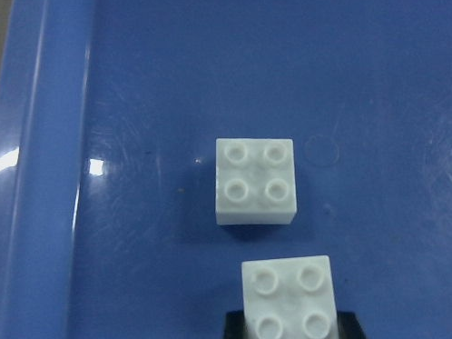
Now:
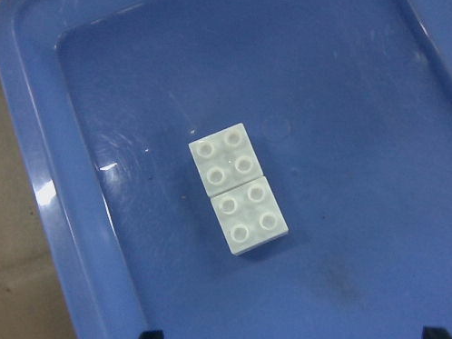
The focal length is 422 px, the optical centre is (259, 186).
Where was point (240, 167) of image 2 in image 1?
[272, 192]
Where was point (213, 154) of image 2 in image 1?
[243, 163]
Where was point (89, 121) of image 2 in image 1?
[104, 68]
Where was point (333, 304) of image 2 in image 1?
out of view
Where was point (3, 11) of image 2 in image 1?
out of view
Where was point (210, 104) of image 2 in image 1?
[258, 105]
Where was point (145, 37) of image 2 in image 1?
[212, 2]
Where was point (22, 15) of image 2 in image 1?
out of view
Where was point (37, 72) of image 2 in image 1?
out of view
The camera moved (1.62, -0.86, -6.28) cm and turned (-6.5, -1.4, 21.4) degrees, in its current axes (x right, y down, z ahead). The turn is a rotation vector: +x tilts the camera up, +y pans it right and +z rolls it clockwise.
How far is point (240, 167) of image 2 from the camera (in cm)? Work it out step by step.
In image 1: (272, 192)
Lens distortion: small
Without the rotation = (272, 192) rotated by (6.5, 1.4, -21.4) degrees = (275, 138)
Shift in x = 275 − 240 = 35 px
Pixels from centre = 275 − 259 = 16 px
Depth = (focal length × move right − pixels from centre × move ahead) / shift = (422 × 1.62 − 16 × (-6.28)) / 35 = (683.64 − (-100.48)) / 35 = 784.12 / 35 = 22.4 cm
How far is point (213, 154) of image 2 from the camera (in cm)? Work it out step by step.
In image 1: (243, 163)
Lens distortion: small
Without the rotation = (243, 163) rotated by (6.5, 1.4, -21.4) degrees = (237, 121)
Shift in y = 121 − 154 = -33 px
Pixels from centre = 121 − 186 = -65 px
Depth = (focal length × move down − pixels from centre × move ahead) / shift = (422 × (-0.86) − (-65) × (-6.28)) / (-33) = (-362.92 − 408.2) / (-33) = -771.12 / (-33) = 23.4 cm
